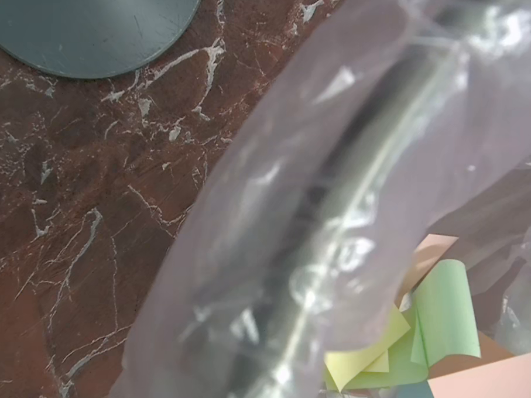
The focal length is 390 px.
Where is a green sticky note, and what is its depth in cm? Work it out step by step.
Position in the image: (442, 296)
Edges: (431, 270), (446, 356)
Size in pixels = √((446 - 431)² + (356 - 270)²) = 87 px
Actual size ≈ 5.0 cm
Distance from the camera = focal length · actual size / size in pixels = 390 · 5.0 / 87 = 22.4 cm
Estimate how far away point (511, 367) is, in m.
0.192
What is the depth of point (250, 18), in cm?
33.7
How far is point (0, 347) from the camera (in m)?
0.299
